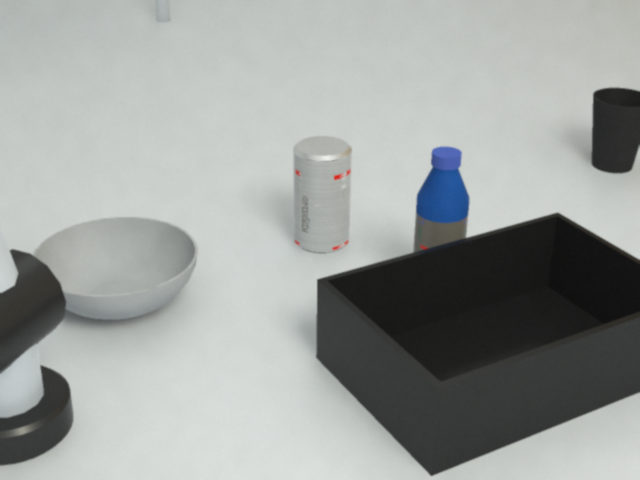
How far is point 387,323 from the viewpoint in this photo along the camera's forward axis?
3.200 feet

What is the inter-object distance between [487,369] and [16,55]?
1.271 meters

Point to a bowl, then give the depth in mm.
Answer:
(119, 265), 1089 mm

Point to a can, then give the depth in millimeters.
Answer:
[321, 193], 1100 millimeters

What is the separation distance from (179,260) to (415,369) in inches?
14.43

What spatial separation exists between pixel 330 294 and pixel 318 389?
90mm

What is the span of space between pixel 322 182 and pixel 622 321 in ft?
1.233

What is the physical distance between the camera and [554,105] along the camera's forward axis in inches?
62.25

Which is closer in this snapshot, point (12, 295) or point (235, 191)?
point (12, 295)

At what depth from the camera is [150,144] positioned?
1.420 m

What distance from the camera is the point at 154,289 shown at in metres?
0.963

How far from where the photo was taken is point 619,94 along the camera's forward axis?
4.466 feet

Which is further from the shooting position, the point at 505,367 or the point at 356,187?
the point at 356,187

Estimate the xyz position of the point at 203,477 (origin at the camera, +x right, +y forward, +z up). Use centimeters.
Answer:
(-9.5, 80.5, -19.3)

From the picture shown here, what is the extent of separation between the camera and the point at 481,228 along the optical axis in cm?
120.1

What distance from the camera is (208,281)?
108.1cm

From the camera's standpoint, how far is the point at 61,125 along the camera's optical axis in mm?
1480

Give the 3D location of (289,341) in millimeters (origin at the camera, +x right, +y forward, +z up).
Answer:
(-30, 980, -101)

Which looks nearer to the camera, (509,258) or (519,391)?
(519,391)
